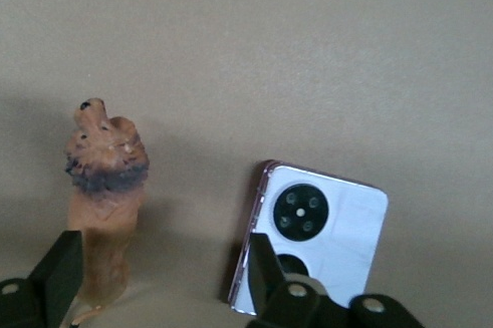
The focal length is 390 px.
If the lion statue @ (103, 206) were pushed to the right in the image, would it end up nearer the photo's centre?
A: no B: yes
B: yes
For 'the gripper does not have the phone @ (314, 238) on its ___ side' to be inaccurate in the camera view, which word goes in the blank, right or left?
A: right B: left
A: right
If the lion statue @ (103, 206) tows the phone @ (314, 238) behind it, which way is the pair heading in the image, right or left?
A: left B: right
A: left
